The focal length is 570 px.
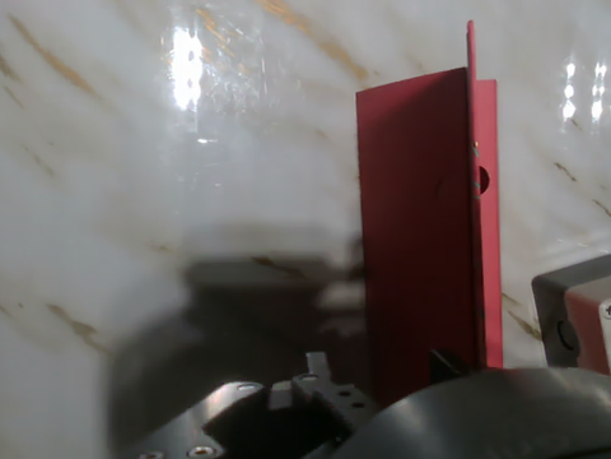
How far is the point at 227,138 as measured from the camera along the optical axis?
1.328 feet

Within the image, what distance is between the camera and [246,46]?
0.400m

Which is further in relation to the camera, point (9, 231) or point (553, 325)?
point (553, 325)

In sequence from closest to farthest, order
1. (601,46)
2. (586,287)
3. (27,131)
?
1. (27,131)
2. (586,287)
3. (601,46)

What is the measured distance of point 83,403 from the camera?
41.1 centimetres

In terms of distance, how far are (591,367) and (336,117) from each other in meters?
0.249

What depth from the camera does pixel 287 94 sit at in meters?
0.408

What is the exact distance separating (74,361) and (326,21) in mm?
300

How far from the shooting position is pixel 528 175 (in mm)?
447

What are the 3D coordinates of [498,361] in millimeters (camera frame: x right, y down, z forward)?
(143, 98, 437)

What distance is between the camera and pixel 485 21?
0.426 meters

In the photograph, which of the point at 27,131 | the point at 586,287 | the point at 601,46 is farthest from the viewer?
the point at 601,46

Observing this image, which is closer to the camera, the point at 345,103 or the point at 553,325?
the point at 345,103

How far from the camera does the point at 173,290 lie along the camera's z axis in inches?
16.20

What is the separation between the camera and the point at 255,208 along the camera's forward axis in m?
0.414

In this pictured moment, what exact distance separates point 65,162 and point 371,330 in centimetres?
25.1

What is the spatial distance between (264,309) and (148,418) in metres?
0.117

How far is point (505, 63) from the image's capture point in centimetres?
43.2

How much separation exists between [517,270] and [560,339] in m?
0.058

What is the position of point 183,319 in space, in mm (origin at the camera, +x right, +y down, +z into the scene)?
(-89, 65, 415)

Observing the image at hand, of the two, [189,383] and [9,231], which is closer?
[9,231]

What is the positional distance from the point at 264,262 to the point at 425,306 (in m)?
0.121

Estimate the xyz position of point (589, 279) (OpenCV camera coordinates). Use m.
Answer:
(0.202, 0.036, 0.420)
